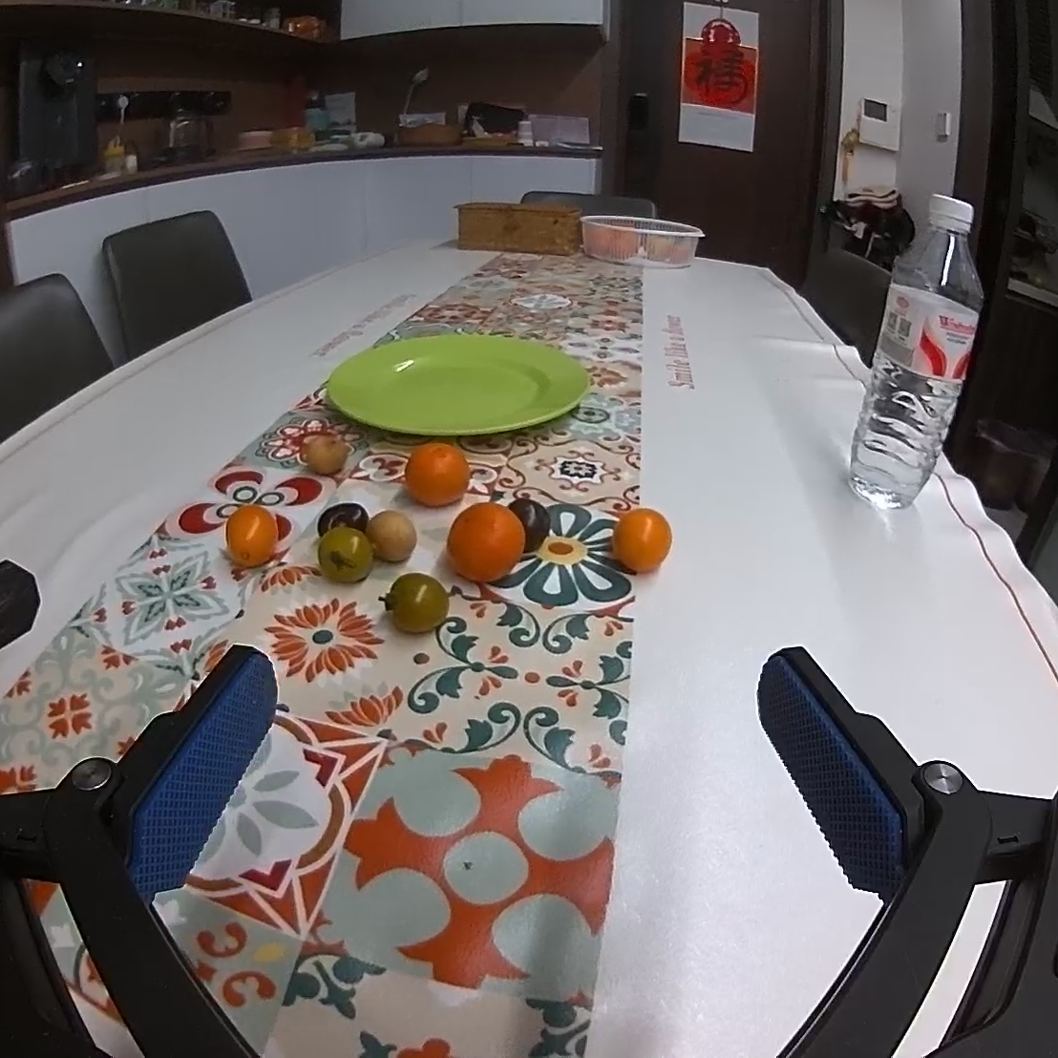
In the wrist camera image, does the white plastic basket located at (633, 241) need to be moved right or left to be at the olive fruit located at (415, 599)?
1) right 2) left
2
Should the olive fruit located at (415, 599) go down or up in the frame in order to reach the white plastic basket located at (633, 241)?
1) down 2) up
2
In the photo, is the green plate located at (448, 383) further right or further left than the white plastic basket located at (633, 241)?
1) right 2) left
2
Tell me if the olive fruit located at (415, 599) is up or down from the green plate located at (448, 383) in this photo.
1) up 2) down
2
